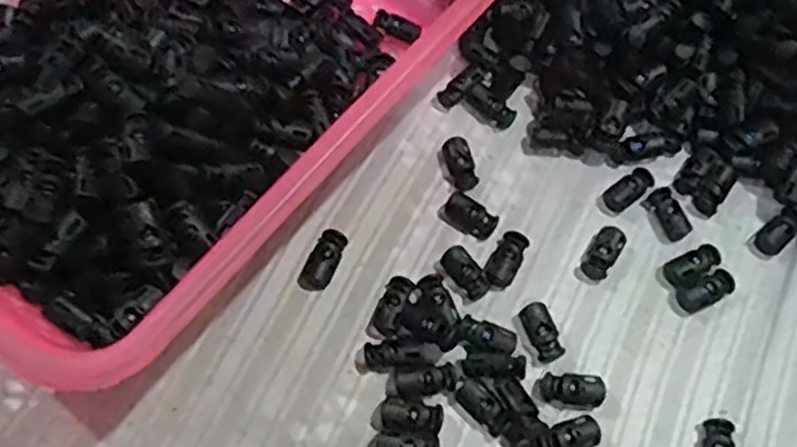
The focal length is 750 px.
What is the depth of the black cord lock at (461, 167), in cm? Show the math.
Endpoints: (450, 137), (467, 190)
Physical size ≈ 2.8 cm
Size in the image = √((467 − 450)² + (190 − 137)²) = 56 px
Depth = focal length × physical size / size in the image = 750 × 2.8 / 56 = 37.5 cm
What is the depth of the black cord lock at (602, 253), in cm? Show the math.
Endpoints: (617, 227), (588, 279)
Physical size ≈ 2.9 cm
Size in the image = √((617 − 588)² + (279 − 227)²) = 60 px
Depth = focal length × physical size / size in the image = 750 × 2.9 / 60 = 36.2 cm
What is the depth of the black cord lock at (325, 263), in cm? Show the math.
Endpoints: (337, 230), (308, 290)
Physical size ≈ 3.2 cm
Size in the image = √((337 − 308)² + (290 − 230)²) = 67 px
Depth = focal length × physical size / size in the image = 750 × 3.2 / 67 = 35.8 cm
